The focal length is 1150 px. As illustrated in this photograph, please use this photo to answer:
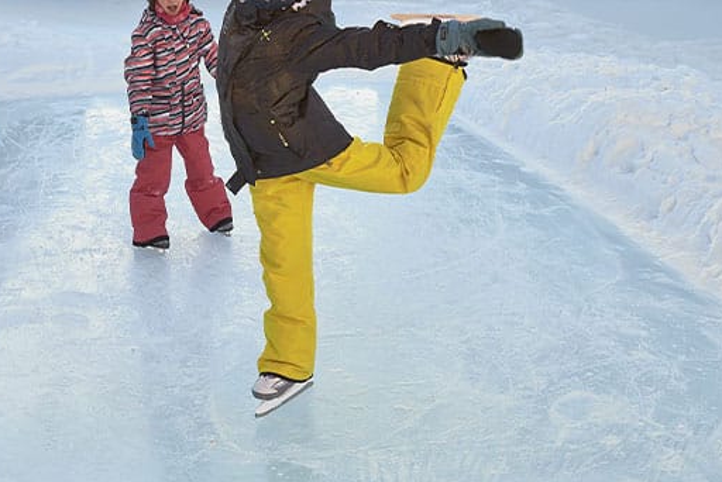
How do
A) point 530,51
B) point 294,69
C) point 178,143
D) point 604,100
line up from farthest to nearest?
1. point 530,51
2. point 604,100
3. point 178,143
4. point 294,69

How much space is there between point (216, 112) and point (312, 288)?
4.17 metres

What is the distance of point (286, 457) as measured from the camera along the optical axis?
11.7 ft

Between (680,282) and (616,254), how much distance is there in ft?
1.35

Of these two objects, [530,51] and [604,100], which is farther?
[530,51]

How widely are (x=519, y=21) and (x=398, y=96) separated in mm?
6719

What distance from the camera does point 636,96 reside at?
6.87 metres

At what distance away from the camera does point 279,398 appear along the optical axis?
382cm

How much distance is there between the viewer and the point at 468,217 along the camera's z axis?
5717 mm

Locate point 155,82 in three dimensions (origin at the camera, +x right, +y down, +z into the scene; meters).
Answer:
(-0.92, -0.71, 5.16)

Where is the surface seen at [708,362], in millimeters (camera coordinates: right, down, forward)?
(1235, 435, 4172)

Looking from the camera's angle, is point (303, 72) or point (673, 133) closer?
point (303, 72)

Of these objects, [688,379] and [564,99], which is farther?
[564,99]

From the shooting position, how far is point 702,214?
5.32 meters

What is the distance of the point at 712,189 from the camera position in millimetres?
5467

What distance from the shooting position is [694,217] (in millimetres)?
5346

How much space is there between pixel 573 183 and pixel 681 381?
229 centimetres

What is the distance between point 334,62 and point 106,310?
5.72ft

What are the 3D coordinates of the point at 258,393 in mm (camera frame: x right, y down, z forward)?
(-341, 510, 3828)

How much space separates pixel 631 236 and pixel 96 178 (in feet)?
9.50

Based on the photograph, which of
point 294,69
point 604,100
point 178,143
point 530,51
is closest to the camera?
point 294,69

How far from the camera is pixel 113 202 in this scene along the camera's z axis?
5997 millimetres

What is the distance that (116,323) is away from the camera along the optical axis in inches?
179
